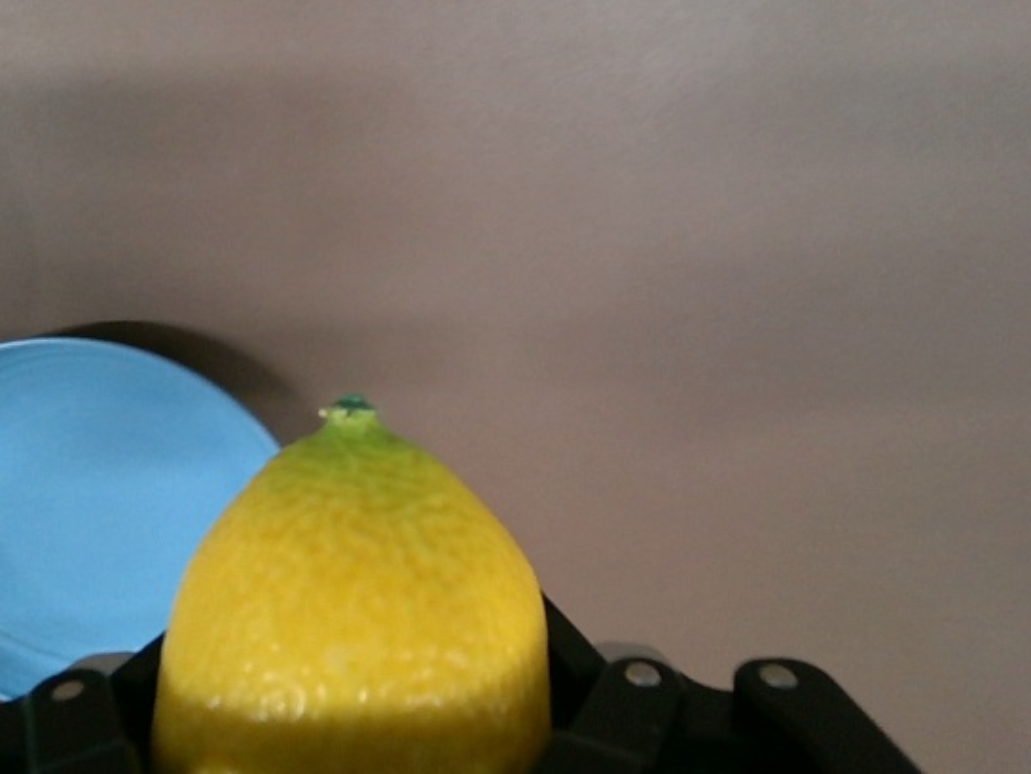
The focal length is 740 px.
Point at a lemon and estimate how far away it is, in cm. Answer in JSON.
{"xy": [359, 623], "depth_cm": 9.2}
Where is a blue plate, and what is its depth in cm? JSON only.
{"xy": [38, 484], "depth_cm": 33.1}
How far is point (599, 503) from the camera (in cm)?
35.8
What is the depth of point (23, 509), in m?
0.334
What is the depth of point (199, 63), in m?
0.283
